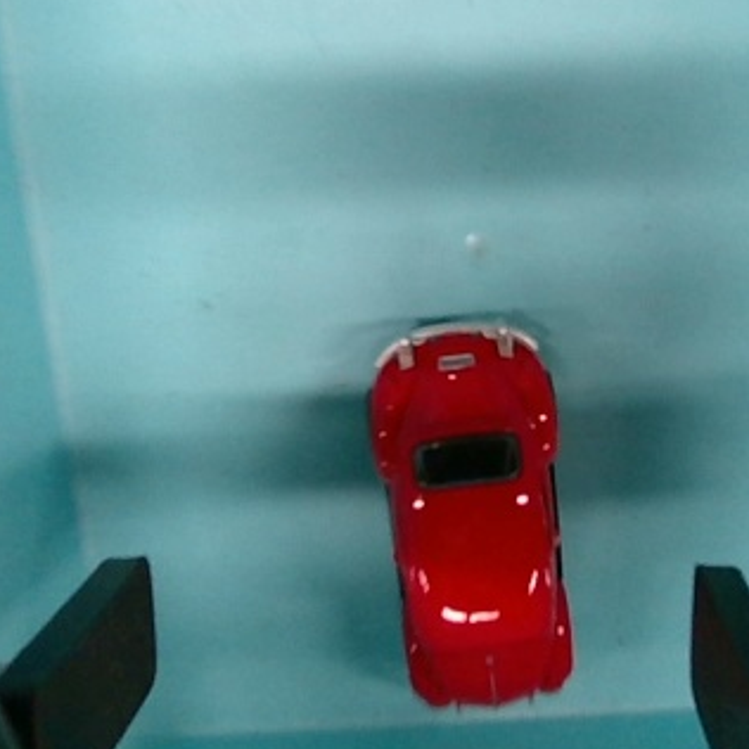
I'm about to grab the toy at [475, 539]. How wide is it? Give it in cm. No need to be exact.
Somewhere near 4 centimeters.
